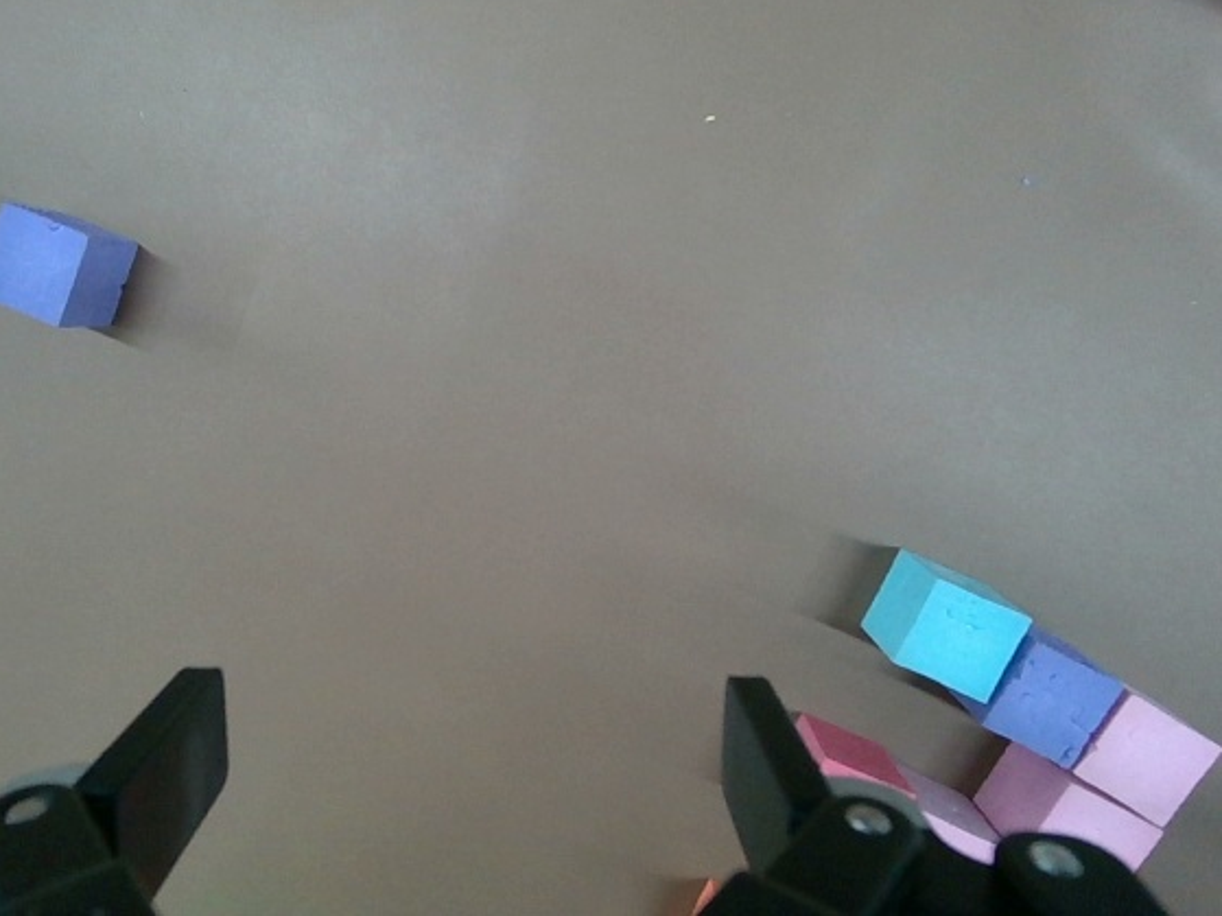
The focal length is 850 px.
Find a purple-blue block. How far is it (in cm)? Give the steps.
Pixel: (57, 269)
Edge pixels: (38, 318), (72, 216)
Size in the image = sqrt((72 - 38)**2 + (318 - 216)**2) = 108 px
Physical size ~ 6.6 cm
Depth = focal length * physical size / size in the image = 850 * 6.6 / 108 = 51.9 cm
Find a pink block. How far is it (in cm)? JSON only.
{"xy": [1030, 794], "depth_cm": 52.0}
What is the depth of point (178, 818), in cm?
13.2
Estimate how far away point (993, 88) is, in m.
0.513
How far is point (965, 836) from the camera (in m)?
0.504
